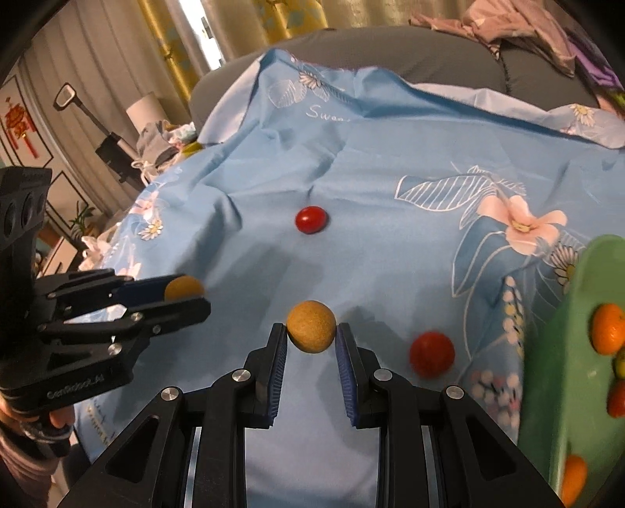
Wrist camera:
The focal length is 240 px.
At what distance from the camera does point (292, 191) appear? 23.5 cm
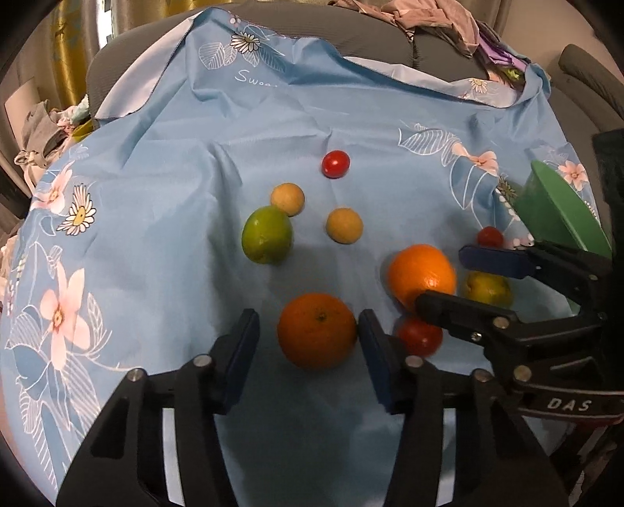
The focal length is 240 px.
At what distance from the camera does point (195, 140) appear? 17.9 cm
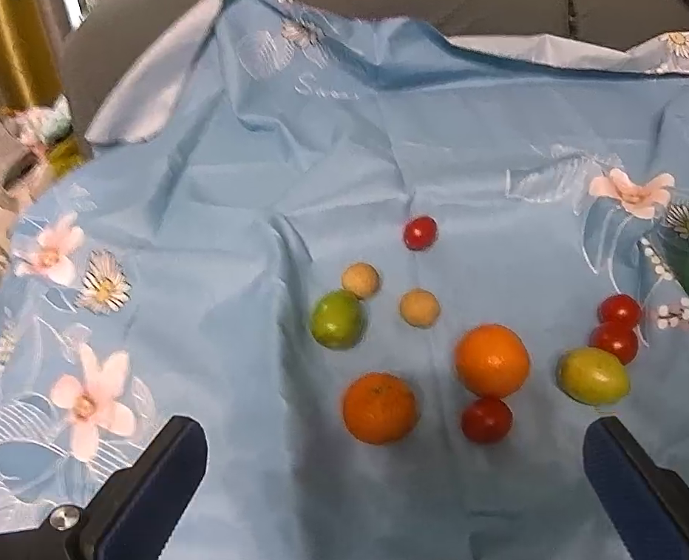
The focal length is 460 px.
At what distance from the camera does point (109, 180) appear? 47.0 cm
